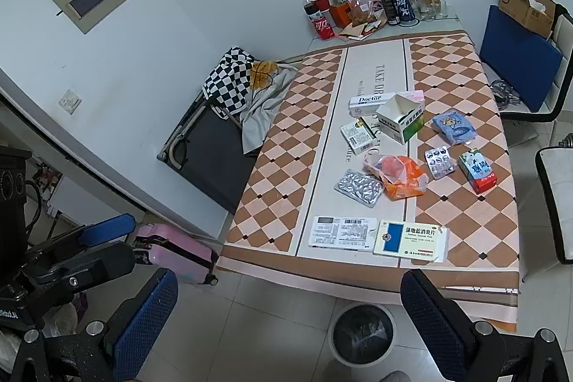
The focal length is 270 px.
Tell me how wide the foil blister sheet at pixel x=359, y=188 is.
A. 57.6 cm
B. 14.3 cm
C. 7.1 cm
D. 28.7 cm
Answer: C
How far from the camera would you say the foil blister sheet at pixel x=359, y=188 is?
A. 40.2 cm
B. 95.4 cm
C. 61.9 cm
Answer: C
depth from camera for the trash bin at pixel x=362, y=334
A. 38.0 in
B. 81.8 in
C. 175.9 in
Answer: A
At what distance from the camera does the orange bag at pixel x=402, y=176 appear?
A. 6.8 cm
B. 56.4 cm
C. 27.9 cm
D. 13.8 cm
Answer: B
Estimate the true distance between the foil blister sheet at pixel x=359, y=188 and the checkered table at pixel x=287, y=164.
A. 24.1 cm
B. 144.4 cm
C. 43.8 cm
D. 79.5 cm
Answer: A
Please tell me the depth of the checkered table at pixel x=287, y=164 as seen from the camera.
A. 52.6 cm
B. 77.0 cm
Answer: B
